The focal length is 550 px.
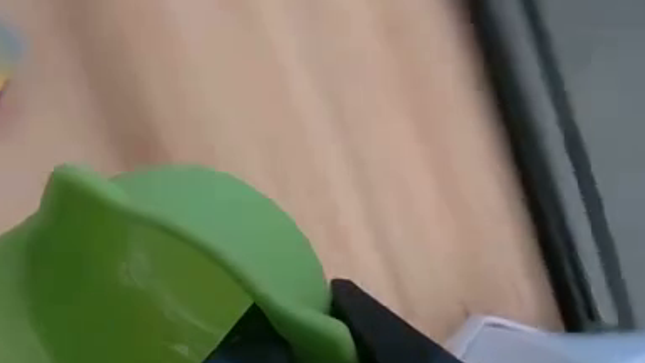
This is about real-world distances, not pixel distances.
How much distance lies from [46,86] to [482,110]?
31.3 cm

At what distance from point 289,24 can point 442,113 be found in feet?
0.442

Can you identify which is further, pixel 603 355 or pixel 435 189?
pixel 435 189

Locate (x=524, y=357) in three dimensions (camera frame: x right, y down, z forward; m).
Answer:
(0.121, 0.106, 0.339)

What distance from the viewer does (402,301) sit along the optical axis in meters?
0.398

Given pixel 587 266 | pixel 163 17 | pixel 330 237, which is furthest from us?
pixel 587 266

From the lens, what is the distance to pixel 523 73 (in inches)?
17.35

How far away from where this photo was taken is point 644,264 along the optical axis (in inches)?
72.68

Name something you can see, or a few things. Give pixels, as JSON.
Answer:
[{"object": "green cup", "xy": [152, 306]}]

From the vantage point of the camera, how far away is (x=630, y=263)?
1816mm

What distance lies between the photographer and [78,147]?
0.986 feet

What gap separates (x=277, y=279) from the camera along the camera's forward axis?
8.8 centimetres

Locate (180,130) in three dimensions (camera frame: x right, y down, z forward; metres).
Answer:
(-0.087, -0.031, 0.329)

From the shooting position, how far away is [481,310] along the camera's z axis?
431 mm

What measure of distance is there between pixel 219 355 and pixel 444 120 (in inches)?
14.72

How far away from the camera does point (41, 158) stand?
291 mm

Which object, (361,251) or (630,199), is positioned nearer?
(361,251)

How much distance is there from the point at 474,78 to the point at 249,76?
0.184 meters
